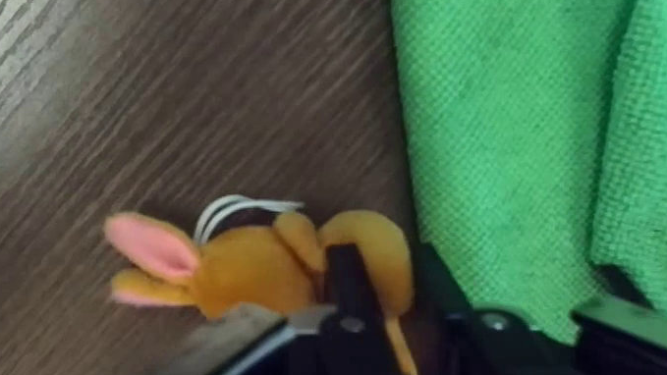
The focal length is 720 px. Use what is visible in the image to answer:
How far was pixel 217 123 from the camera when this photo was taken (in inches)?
7.43

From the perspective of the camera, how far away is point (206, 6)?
0.599 ft

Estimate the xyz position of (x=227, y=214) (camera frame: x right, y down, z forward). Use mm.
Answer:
(-29, 7, 193)

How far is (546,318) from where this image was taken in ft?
0.667

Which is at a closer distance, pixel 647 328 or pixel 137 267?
pixel 647 328

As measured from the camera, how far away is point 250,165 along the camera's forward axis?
192 millimetres

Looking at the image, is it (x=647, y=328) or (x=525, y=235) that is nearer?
(x=647, y=328)

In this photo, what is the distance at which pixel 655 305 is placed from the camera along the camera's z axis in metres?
0.190

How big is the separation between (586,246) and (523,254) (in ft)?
0.055

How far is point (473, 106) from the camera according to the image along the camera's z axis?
0.621ft

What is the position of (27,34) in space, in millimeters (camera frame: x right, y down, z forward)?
(-77, -39, 178)

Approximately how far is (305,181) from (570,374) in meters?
0.102

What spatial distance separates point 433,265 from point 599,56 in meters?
0.073

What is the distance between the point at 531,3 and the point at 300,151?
0.226 feet

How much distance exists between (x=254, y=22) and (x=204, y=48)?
0.014 m

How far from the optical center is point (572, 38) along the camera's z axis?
7.49 inches

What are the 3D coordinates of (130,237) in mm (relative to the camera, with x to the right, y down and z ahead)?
(-52, 13, 181)

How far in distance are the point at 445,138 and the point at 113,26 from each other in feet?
0.293

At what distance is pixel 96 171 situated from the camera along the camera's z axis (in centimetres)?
18.7

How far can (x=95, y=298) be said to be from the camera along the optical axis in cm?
19.4
